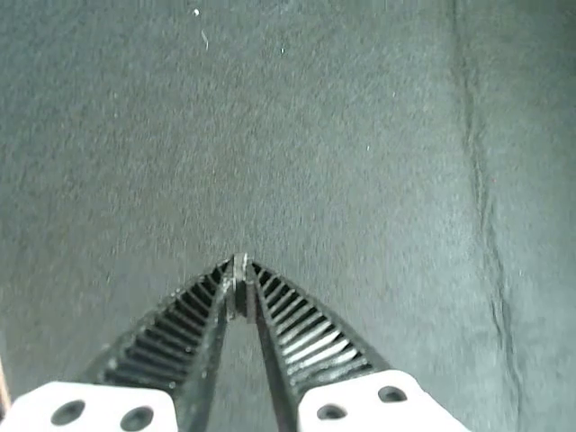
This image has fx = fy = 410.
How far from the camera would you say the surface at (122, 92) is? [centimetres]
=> About 23cm.
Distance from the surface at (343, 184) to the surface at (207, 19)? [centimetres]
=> About 13cm.
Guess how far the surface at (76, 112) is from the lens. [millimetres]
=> About 231mm.
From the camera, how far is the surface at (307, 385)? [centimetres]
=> About 8cm.
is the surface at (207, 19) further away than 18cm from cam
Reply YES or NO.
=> YES.
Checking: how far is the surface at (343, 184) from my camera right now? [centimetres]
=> About 25cm.
